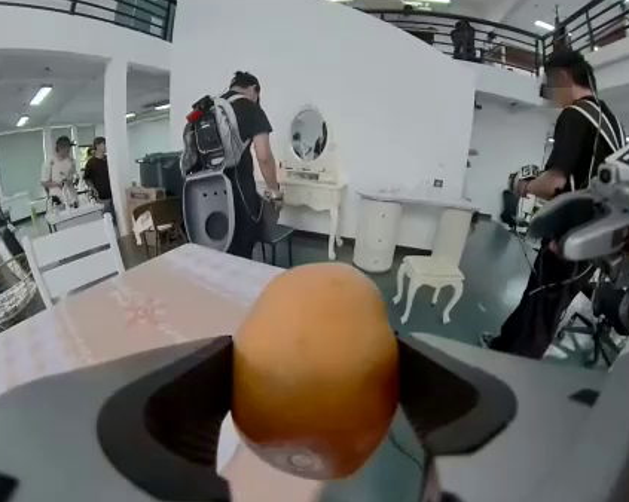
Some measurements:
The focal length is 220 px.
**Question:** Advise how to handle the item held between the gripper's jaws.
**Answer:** Grip it gently and evenly so it isn't squashed or dropped.

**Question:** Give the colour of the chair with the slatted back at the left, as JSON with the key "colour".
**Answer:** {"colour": "white"}

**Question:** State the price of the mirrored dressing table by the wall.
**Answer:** Can't tell from the photo.

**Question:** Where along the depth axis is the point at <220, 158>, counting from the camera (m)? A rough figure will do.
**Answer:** The point at <220, 158> sits about 1.1 metres away.

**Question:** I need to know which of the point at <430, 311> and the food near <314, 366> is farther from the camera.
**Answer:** The point at <430, 311> is the more distant one.

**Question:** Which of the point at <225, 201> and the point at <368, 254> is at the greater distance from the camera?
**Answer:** I'd go with the point at <368, 254>.

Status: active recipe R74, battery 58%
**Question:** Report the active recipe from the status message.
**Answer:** Recipe R74

